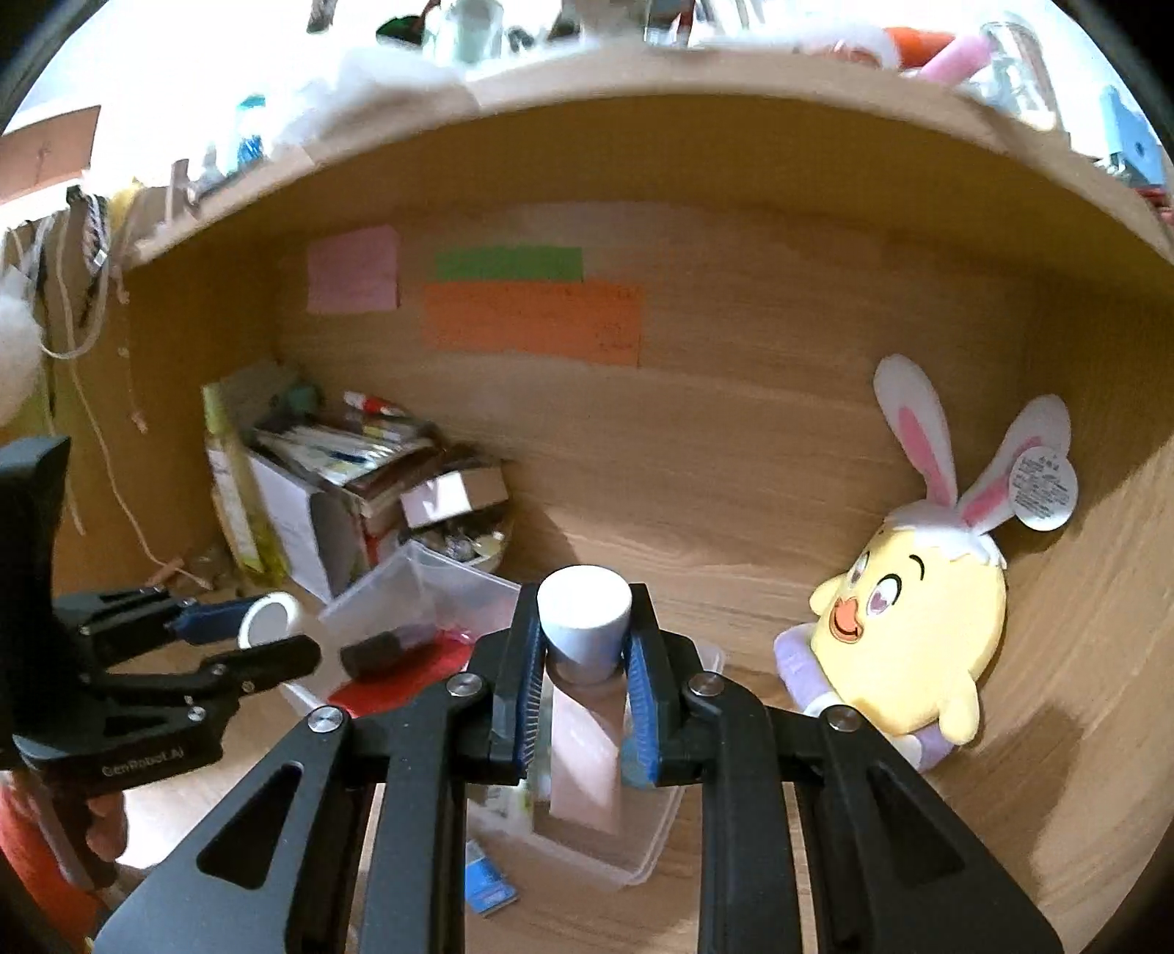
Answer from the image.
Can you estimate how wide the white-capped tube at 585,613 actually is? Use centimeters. 1.9cm
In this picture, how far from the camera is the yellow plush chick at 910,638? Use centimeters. 19.9cm
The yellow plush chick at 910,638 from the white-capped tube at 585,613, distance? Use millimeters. 221mm
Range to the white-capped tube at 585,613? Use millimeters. 101mm
